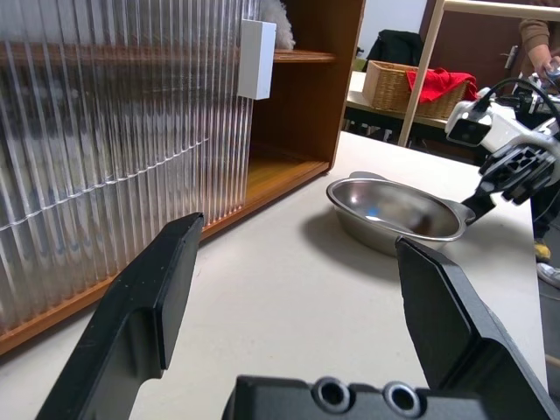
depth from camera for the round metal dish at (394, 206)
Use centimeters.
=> 41.1cm
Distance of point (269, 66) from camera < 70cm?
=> Yes
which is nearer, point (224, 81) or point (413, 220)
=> Point (224, 81)
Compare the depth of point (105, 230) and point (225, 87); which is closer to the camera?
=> Point (105, 230)
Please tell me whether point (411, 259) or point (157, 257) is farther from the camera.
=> Point (411, 259)
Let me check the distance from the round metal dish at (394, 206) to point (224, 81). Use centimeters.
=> 24.6cm
